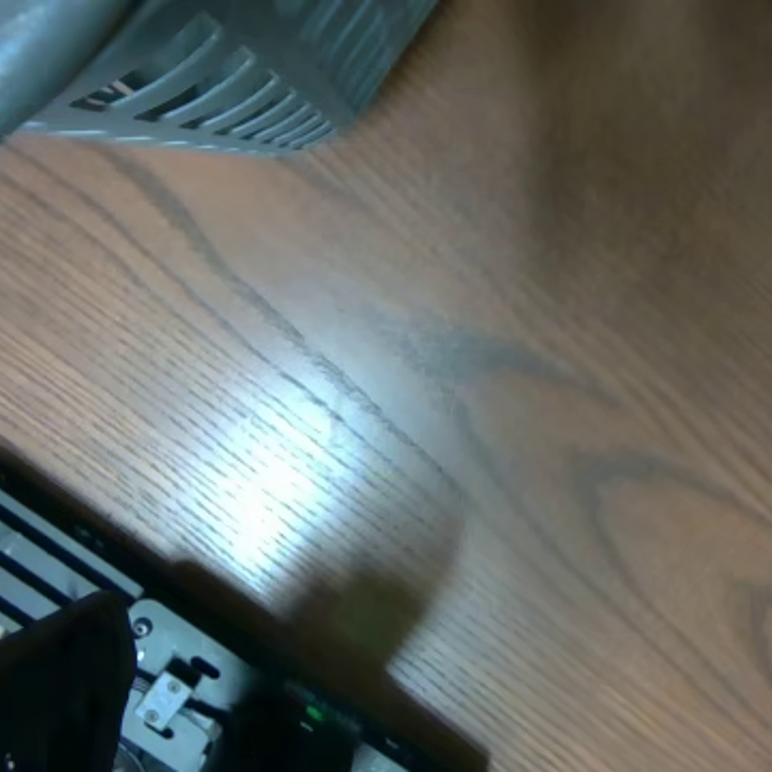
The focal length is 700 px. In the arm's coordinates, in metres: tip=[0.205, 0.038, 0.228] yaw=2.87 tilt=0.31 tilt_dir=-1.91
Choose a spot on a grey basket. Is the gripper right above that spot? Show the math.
Grey basket: at (232, 76)
Spot straight below the gripper: (452, 385)
Error right in the image ≈ -0.047 m
Error up in the image ≈ 0.089 m
Image right, in the arm's axes = (cos(yaw), sin(yaw)) = (cos(2.87), sin(2.87)) = (-0.963, 0.268)
Image up, in the arm's axes = (-sin(yaw), cos(yaw)) = (-0.268, -0.963)
Move = error right * image right + error up * image up = -0.047 * (-0.963, 0.268) + 0.089 * (-0.268, -0.963) = (0.021, -0.098) m
Target = tip + move = (0.205, 0.038) + (0.021, -0.098) = (0.226, -0.060) m
Length of the move = sqrt(0.021^2 + (-0.098)^2) = 0.100 m
Lined up (within 0.02 m)? 0.100 >= 0.02, so no
